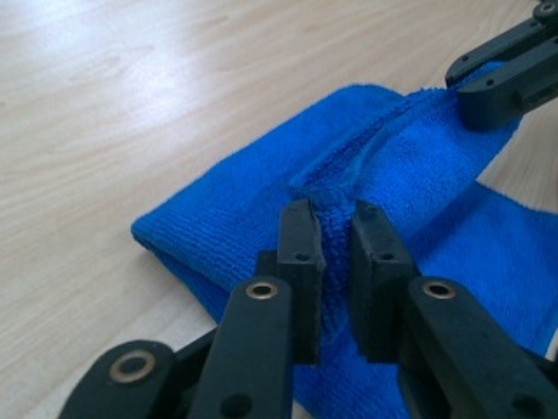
Input: Give me the range from the camera to pixel (529, 227). Answer in a sentence.
Output: Pixel (529, 227) lies at roughly 0.194m from the camera.
Input: Give me the range from the camera to pixel (65, 180). Answer in a sentence.
Output: Pixel (65, 180) lies at roughly 0.184m from the camera.
Input: Give me the range from the camera to the blue cloth at (407, 175). Answer in a sentence.
Output: The blue cloth at (407, 175) lies at roughly 0.120m from the camera.
